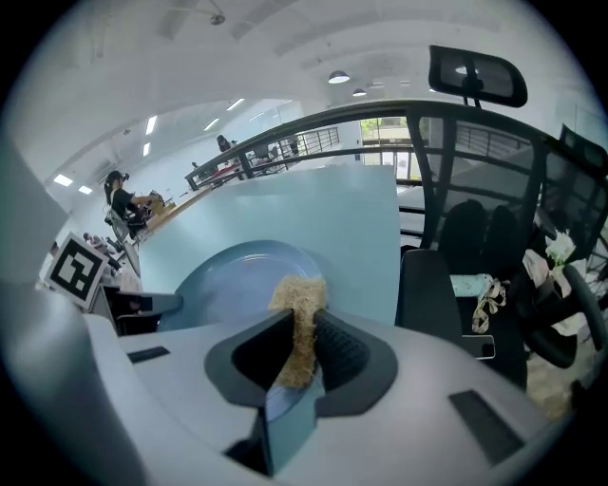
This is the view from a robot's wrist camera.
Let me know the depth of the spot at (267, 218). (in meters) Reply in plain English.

Along the camera's viewing axis, the spot at (267, 218) is 0.376m out.

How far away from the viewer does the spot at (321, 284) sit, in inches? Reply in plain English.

Looking through the camera, the spot at (321, 284) is about 4.5in away.

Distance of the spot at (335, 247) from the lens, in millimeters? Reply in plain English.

The range from the camera to the spot at (335, 247) is 232mm.

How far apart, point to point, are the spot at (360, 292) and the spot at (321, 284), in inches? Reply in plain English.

The distance separating the spot at (360, 292) and the spot at (321, 284) is roughly 3.1in.

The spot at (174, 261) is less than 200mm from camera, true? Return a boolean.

False

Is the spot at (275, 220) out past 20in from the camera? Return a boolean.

False

